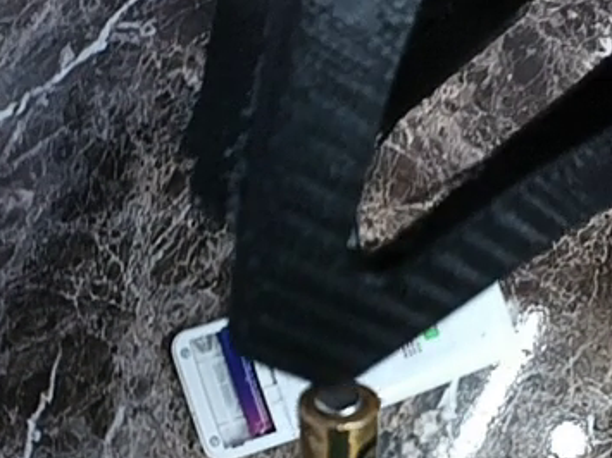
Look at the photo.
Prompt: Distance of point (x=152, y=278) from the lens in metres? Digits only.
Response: 0.244

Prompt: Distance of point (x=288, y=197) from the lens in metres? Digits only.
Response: 0.053

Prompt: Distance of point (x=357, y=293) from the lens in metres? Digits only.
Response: 0.059

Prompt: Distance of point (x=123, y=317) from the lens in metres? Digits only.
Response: 0.238

